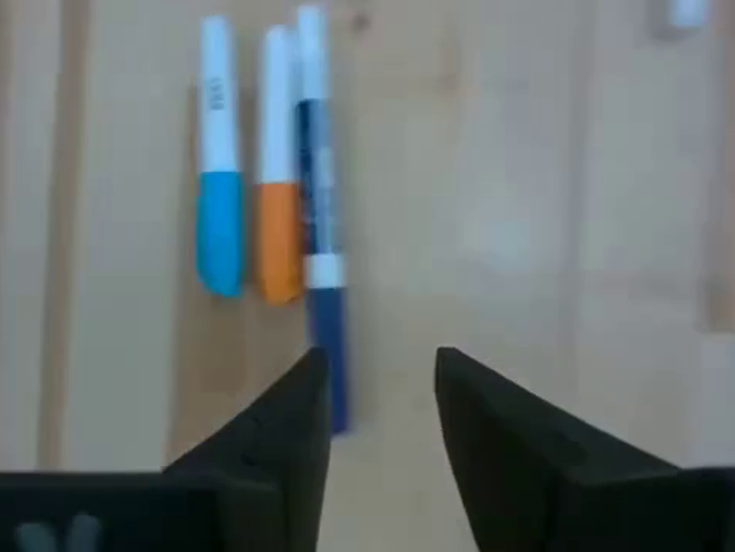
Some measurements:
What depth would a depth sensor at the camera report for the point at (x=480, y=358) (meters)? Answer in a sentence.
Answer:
It's about 0.168 meters away.
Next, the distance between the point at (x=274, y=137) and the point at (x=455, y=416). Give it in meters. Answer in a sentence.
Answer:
That's roughly 0.104 meters.
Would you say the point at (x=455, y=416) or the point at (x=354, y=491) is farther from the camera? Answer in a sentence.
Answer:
The point at (x=354, y=491) lies farther out.
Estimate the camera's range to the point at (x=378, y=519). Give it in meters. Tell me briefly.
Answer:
Close to 0.166 meters.
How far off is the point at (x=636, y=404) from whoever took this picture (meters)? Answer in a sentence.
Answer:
The depth is 0.173 meters.
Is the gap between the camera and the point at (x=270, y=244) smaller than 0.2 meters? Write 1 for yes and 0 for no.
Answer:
1
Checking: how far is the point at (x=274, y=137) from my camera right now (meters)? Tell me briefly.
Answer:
Close to 0.155 meters.
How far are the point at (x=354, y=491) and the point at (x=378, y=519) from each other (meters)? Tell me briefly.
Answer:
approx 0.012 meters
